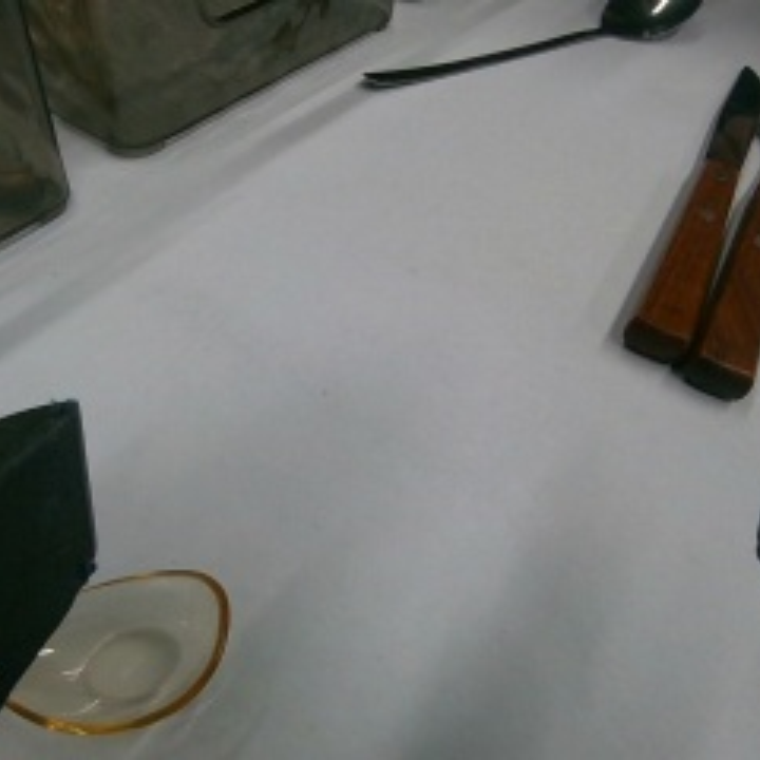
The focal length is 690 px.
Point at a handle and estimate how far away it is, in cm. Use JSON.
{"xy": [663, 324], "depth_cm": 17.6}
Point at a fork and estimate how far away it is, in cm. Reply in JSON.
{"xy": [720, 365], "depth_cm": 16.9}
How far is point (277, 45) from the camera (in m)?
0.240
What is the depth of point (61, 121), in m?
0.224
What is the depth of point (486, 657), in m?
0.130
